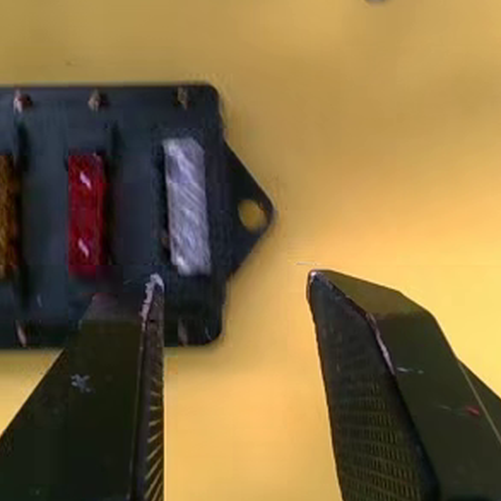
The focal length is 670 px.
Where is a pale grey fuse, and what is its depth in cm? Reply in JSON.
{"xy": [183, 156], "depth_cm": 12.9}
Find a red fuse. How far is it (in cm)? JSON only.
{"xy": [84, 168], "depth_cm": 12.9}
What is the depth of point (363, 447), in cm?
7.6
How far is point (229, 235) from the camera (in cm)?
14.1
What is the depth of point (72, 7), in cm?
14.3
